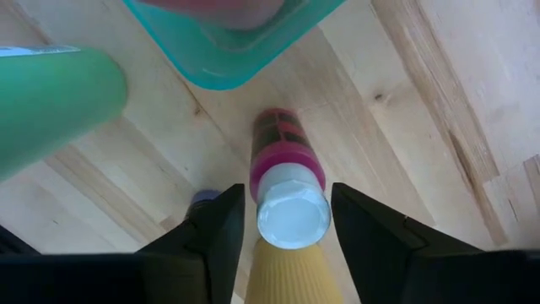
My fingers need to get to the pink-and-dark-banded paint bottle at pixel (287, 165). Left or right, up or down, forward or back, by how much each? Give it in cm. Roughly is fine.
It's 0 cm left, 1 cm up and 1 cm forward.

